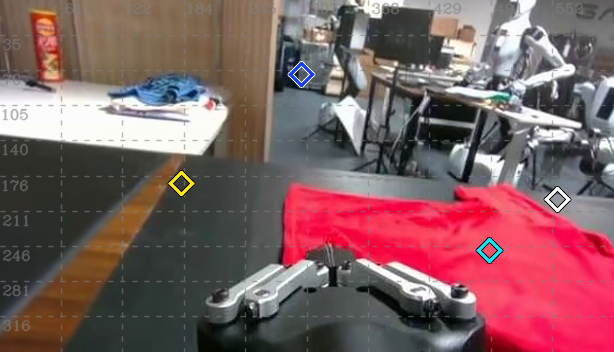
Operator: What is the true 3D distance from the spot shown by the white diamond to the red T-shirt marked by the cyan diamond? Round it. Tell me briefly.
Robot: Roughly 34 cm.
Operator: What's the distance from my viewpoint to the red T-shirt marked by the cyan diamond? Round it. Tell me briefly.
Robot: Roughly 48 cm from the viewpoint.
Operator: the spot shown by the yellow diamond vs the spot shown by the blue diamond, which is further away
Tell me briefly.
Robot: The spot shown by the blue diamond.
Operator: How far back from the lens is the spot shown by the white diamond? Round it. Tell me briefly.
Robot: I'd say 70 cm.
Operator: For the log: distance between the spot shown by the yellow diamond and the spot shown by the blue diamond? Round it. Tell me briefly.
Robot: Best guess: 592 cm.
